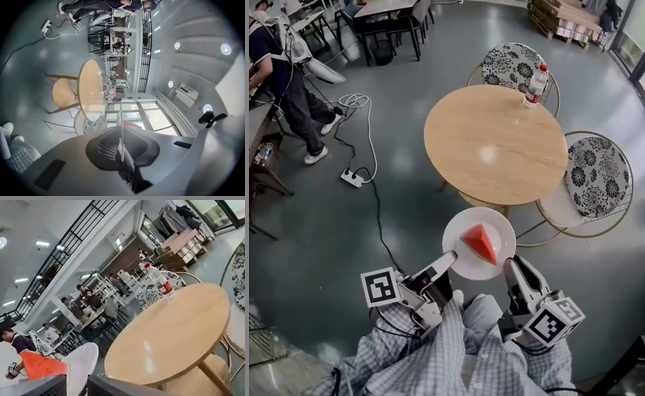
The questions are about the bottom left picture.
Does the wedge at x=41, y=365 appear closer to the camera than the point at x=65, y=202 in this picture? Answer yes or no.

yes

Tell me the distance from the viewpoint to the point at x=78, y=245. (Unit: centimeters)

419 cm

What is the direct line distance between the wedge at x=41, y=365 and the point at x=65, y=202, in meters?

5.44 m

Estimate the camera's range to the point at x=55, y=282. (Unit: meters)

4.40 m

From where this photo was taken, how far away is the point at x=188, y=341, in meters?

0.36 m

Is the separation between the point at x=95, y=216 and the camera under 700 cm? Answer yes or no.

yes

